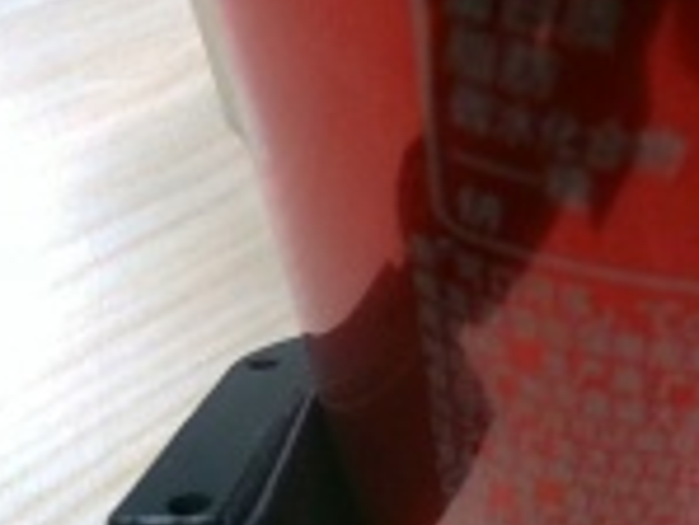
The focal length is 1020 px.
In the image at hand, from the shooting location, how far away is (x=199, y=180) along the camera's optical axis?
0.984 ft

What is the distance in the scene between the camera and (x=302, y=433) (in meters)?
0.085

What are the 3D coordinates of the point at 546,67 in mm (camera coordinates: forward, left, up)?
(44, -8, 8)

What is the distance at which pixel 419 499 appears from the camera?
0.073 meters

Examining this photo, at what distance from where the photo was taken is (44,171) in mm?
308

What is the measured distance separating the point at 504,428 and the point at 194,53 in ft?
0.980

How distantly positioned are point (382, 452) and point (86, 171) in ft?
0.813

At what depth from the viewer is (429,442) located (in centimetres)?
6.7

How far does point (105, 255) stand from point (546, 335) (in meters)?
0.239

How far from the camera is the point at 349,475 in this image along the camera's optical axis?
0.287 ft

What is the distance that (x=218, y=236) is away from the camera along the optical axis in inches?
11.15

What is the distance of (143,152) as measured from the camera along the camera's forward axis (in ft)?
1.019

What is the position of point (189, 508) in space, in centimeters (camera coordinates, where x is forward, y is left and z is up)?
(7.5, 1.1, -1.8)

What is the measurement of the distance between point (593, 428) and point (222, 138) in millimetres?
264

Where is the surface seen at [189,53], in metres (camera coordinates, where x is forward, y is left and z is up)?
(0.344, 0.048, 0.065)

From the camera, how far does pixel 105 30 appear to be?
356 mm

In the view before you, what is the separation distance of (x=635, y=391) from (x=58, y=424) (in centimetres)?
20.8
